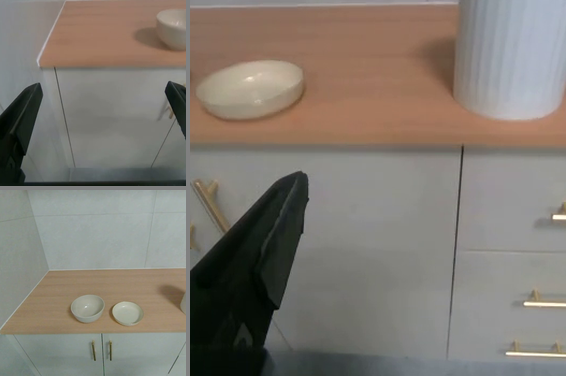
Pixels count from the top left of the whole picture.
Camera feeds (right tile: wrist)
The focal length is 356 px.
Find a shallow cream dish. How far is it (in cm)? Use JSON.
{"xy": [250, 88], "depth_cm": 49.2}
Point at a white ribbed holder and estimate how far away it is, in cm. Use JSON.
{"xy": [519, 54], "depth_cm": 38.9}
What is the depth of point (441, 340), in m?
0.91
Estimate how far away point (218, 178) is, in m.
0.52
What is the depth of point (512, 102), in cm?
42.6
